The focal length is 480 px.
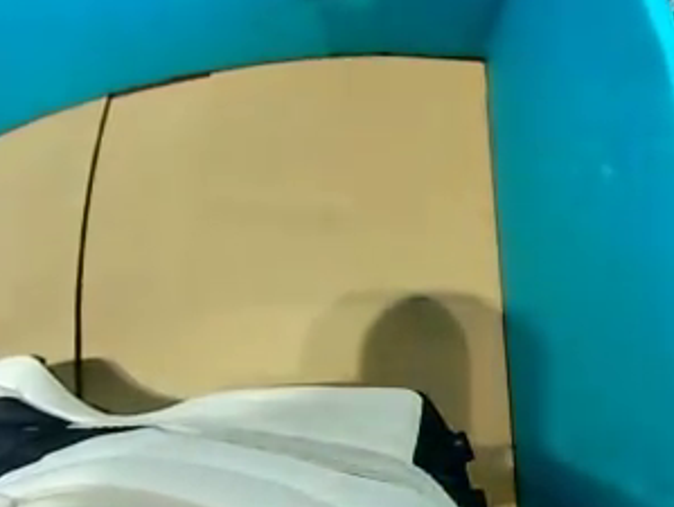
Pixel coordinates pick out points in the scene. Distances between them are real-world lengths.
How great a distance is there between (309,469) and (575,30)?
0.143m

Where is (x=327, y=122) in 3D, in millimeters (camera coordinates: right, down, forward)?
(-8, -65, 232)

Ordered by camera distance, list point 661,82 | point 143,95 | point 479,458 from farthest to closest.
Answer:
point 143,95, point 479,458, point 661,82

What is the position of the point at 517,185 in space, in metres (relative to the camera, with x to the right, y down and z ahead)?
(0.072, -0.030, 0.185)

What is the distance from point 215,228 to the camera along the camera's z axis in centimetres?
22.2

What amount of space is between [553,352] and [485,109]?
137mm

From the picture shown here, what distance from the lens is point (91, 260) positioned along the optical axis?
224 millimetres

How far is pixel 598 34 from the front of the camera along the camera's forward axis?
112mm

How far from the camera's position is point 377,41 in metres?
0.231

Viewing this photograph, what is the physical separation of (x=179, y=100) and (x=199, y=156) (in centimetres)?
4.1

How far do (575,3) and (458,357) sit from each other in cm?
15.0

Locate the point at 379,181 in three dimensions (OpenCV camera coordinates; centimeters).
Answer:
(1.9, -3.4, 22.2)

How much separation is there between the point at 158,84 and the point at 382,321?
18.6 centimetres

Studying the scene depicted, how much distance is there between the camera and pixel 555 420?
0.141 m

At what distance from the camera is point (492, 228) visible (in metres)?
0.212

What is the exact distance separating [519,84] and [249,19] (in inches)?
5.11

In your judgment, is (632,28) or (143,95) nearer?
(632,28)

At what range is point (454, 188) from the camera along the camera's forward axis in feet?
0.717

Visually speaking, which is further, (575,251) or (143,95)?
(143,95)

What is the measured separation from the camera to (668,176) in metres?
0.083

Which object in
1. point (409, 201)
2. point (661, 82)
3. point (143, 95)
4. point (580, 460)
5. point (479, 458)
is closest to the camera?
point (661, 82)

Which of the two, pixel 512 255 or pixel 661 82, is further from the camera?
pixel 512 255

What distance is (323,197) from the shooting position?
22.2 centimetres
